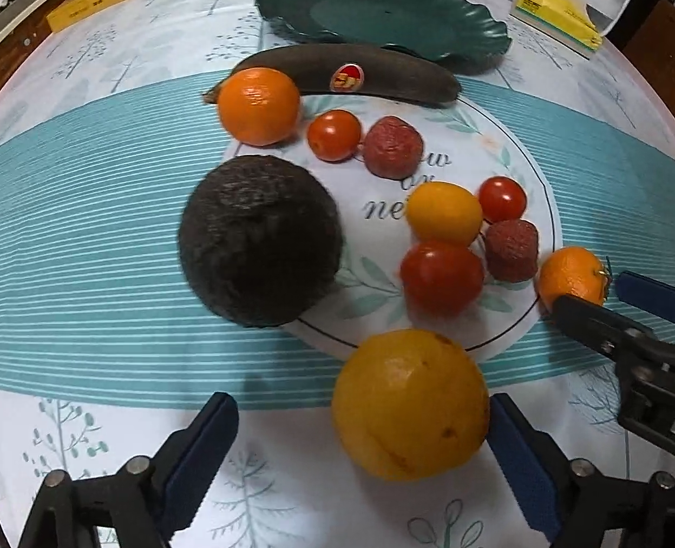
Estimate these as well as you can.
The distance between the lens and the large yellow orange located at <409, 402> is 8.6 cm.
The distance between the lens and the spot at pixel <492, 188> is 15.4 cm.
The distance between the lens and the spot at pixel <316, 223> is 10.4 cm.
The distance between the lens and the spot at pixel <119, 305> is 13.9 cm.
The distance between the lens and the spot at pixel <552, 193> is 18.4 cm.
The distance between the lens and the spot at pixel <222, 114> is 15.1 cm.
